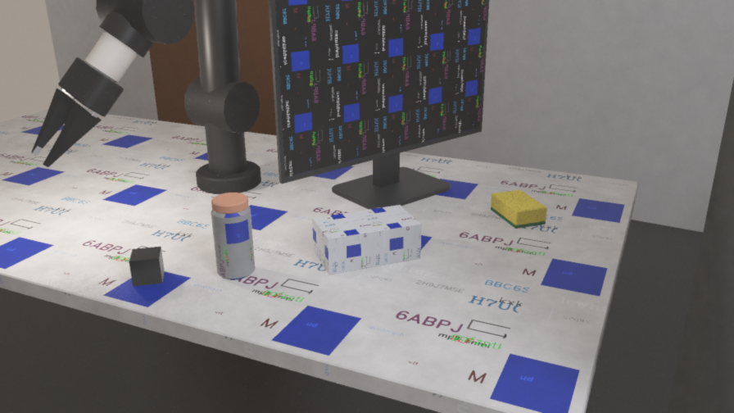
Tell me the distance between the point at (364, 103) and the sponge at (518, 209). Give it in m.
0.36 m.

how about the monitor at (374, 88), is it farther than 0.8 m from the camera
(Y/N)
Y.

camera to the box at (366, 238) distance pls
Give it in m.
1.09 m.

Check whether the cube at (147, 266) lies at a greater depth than the sponge at (518, 209). (Y/N)
N.

Range to the point at (237, 384)? Give it in m.
2.31 m.

camera to the point at (400, 366) distance pls
Give it in m.
0.86 m.

